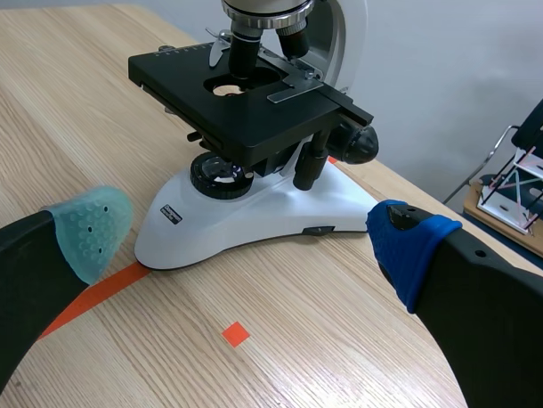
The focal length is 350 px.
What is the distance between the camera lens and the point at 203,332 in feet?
1.063

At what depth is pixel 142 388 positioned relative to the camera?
0.280m

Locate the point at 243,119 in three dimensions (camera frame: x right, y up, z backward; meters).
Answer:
(-0.020, 0.060, -0.250)

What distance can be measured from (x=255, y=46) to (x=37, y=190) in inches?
11.89

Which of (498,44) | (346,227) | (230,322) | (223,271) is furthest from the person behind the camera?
(498,44)

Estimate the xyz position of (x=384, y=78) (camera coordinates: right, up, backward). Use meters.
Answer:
(0.390, 0.434, -1.198)

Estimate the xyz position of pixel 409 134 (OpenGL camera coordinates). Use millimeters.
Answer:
(543, 271, -1357)

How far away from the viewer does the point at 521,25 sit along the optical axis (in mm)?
1059

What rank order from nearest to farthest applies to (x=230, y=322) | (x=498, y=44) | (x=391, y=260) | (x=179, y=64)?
(x=391, y=260)
(x=179, y=64)
(x=230, y=322)
(x=498, y=44)

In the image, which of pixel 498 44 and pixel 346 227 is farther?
pixel 498 44

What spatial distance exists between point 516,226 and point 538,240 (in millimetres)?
76

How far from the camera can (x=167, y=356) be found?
11.90 inches

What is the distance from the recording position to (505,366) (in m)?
0.069

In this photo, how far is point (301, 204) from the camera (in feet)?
1.290

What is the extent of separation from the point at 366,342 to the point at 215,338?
154 millimetres

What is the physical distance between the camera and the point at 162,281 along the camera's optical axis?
35.2cm

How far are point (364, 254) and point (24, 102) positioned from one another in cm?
52.1

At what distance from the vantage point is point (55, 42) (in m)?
0.636

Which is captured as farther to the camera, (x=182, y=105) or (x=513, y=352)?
(x=182, y=105)

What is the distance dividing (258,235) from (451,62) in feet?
3.625

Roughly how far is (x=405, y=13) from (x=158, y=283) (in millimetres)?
1096

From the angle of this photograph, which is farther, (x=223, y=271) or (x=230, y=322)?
(x=223, y=271)

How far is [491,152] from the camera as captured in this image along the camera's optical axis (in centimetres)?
111.1
